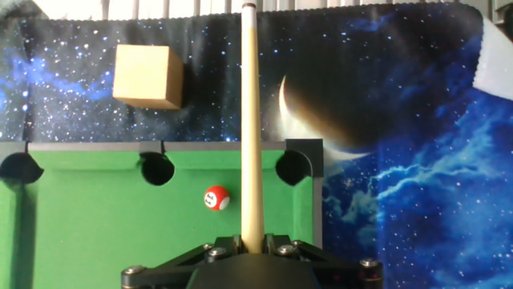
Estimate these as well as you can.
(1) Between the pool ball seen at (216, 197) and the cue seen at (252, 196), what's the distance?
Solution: I'd say 185 millimetres.
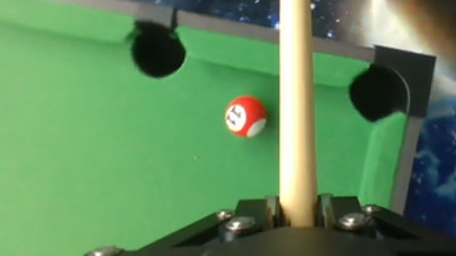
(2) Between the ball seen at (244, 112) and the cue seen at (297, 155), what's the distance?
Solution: I'd say 187 millimetres.
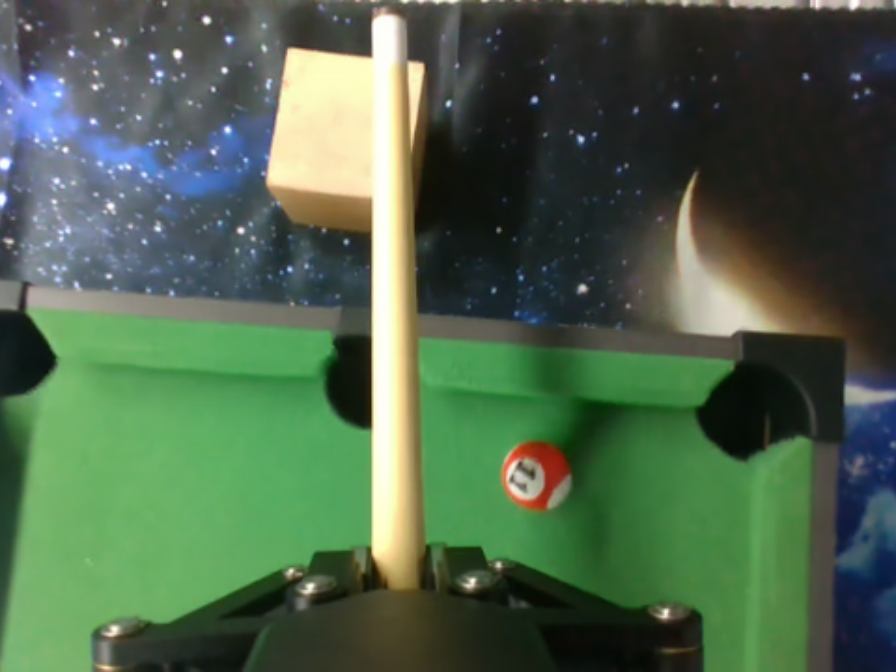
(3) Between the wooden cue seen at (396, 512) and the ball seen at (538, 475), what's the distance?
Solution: I'd say 138 millimetres.
